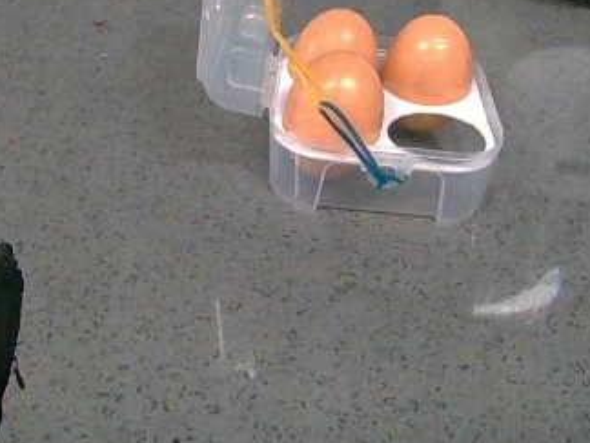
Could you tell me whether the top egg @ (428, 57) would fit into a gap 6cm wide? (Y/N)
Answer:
Y
